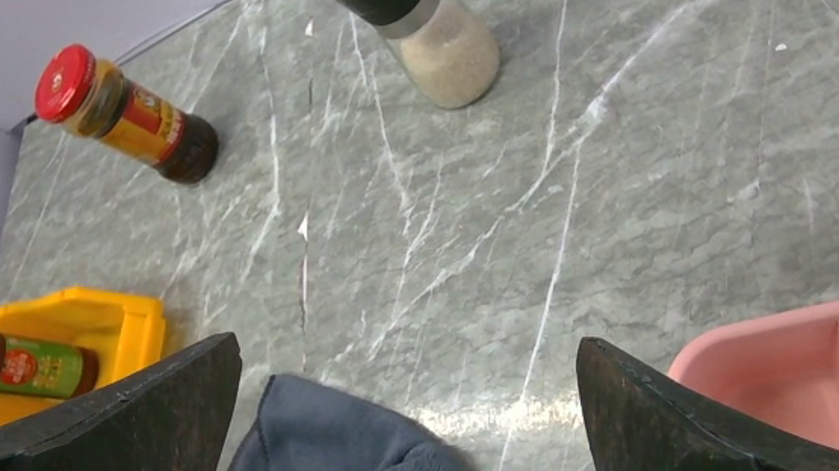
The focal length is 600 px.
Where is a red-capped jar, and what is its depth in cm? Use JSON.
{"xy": [83, 92], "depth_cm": 44.4}
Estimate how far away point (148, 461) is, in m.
0.104
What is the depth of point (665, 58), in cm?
35.1
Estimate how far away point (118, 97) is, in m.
0.468
